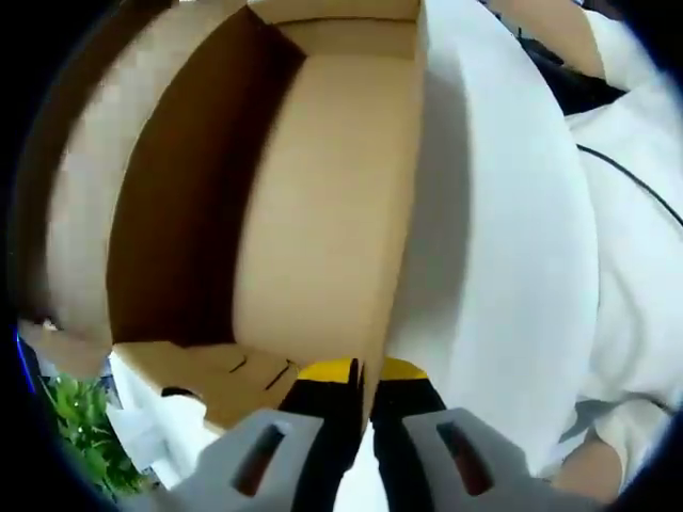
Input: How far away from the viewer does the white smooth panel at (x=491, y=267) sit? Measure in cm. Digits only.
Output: 12.9
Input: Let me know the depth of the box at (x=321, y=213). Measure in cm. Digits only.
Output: 15.7
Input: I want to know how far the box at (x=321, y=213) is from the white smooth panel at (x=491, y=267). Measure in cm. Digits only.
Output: 12.3
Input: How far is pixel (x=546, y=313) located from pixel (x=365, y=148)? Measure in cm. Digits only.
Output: 18.0
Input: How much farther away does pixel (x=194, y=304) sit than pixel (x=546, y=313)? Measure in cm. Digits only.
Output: 3.8
